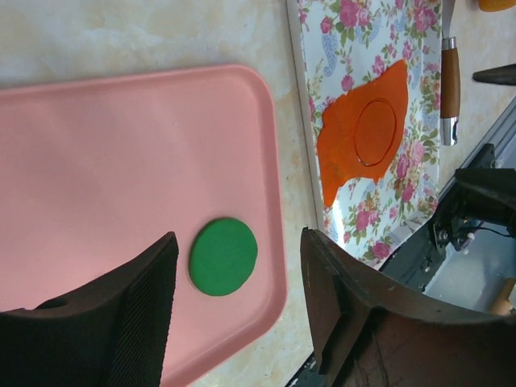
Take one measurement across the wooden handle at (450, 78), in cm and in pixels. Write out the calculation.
True size ≈ 7.6 cm
Edge pixels: (450, 117), (451, 48)
Size in pixels = √((451 − 450)² + (117 − 48)²) = 69 px
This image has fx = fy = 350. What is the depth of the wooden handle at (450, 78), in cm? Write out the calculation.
Depth = focal length × true size ÷ size in pixels = 350 × 7.6 ÷ 69 = 38.6 cm
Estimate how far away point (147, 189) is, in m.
0.220
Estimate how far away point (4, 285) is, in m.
0.182
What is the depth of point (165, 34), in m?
0.207
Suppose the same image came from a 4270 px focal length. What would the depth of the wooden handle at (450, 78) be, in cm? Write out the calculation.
Depth = focal length × true size ÷ size in pixels = 4270 × 7.6 ÷ 69 = 470.3 cm
